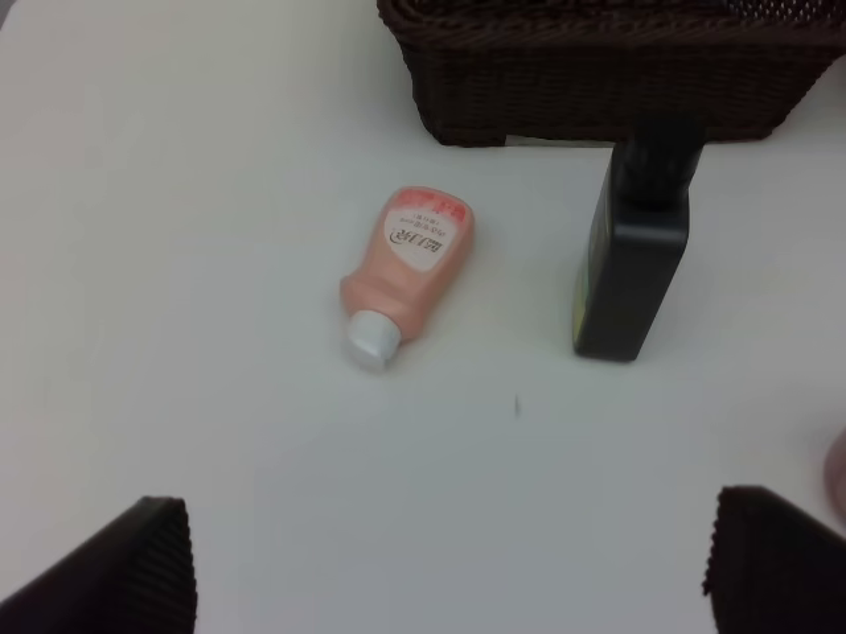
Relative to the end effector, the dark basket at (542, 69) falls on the right.
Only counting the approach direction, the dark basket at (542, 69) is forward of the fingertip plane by 38.5cm.
